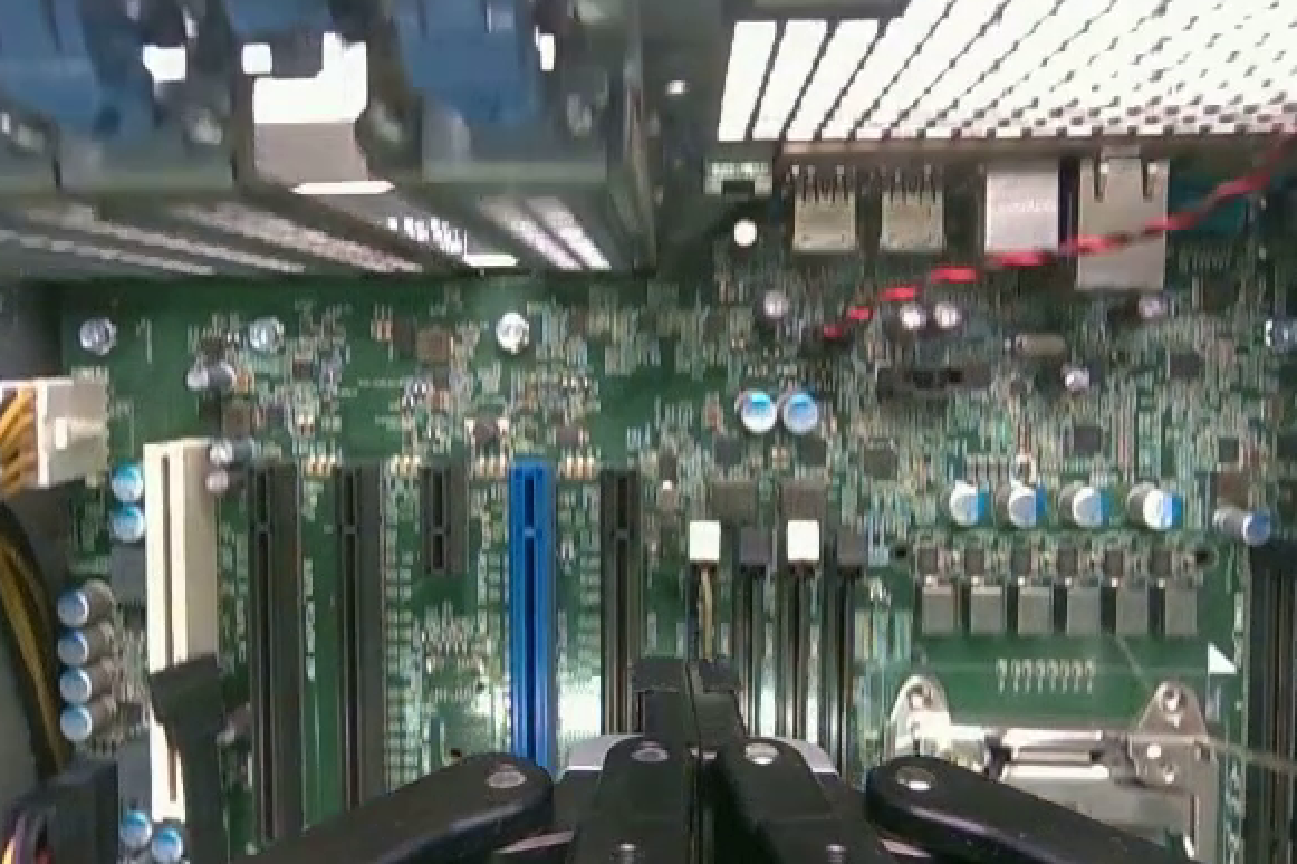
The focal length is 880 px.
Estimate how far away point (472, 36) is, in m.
0.079
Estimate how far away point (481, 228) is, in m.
0.131
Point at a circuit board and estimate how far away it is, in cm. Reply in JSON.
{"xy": [1045, 619], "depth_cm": 19.0}
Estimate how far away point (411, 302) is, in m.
0.205
